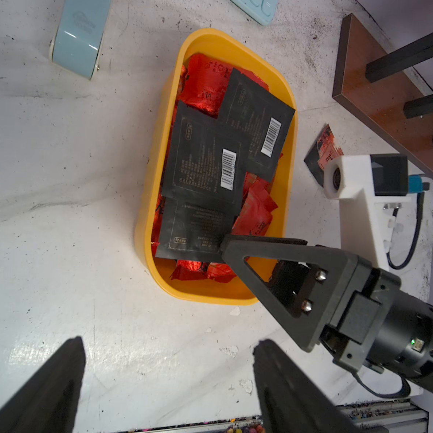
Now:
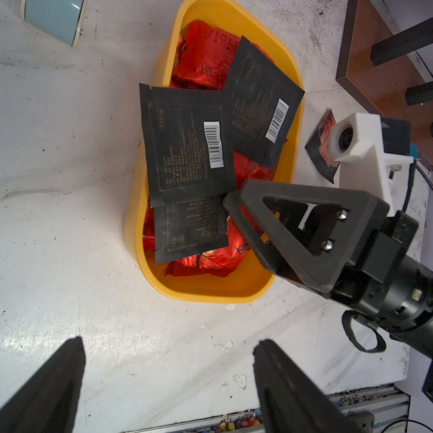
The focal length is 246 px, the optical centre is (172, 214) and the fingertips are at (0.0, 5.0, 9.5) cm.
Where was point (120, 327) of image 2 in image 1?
[130, 328]
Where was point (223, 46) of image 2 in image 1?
[221, 75]
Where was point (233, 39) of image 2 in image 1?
[229, 69]
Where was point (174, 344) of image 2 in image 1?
[181, 347]
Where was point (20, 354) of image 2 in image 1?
[42, 350]
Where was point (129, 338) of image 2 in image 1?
[139, 339]
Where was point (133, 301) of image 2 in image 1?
[143, 304]
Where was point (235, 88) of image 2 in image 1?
[230, 111]
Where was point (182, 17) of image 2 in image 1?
[185, 51]
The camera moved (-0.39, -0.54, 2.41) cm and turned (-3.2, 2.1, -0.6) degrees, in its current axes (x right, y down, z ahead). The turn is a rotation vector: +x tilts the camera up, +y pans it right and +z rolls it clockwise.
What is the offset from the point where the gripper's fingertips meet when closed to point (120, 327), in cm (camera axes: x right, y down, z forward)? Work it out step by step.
In image 1: (130, 328)
Lens distortion: small
Corrected for the turn = (130, 328) rotated by (3.2, -2.1, 0.6) degrees = (121, 312)
Disparity in y = 312 - 327 = -15 px
Pixels from centre = 312 - 214 = 98 px
Depth = (focal length × move down - pixels from centre × move ahead) / disparity = (246 × (-0.54) - 98 × 2.41) / (-15) = (-132.84 - 236.18) / (-15) = -369.02 / (-15) = 24.6 cm
Right of the camera ≈ -5.3 cm
Down from the camera ≈ 10.6 cm
From the fingertips = (right, down, depth) - fingertips = (-5.3, 10.6, 24.6) - (0.0, 5.0, 9.5) = (-5.3, 5.6, 15.1) cm
Between the fingers? no
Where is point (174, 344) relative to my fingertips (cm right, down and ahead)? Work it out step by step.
In image 1: (181, 347)
Lens distortion: small, but non-square pixels can throw off triangulation
Depth ≈ 27.0 cm
Right of the camera ≈ 0.2 cm
Down from the camera ≈ 13.4 cm
From the fingertips = (right, down, depth) - fingertips = (0.2, 13.4, 27.0) - (0.0, 5.0, 9.5) = (0.2, 8.4, 17.5) cm
Between the fingers? no
